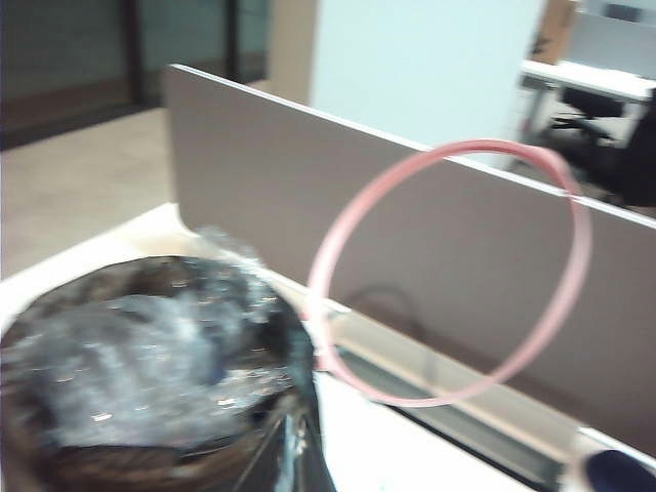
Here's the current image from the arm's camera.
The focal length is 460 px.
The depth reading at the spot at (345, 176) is 69.2 cm.
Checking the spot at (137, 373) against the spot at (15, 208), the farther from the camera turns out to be the spot at (15, 208).
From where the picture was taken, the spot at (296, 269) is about 83.6 cm away.
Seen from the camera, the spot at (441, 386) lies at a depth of 72.8 cm.
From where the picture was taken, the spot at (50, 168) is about 249.4 cm away.
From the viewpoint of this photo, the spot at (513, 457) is 64.6 cm away.
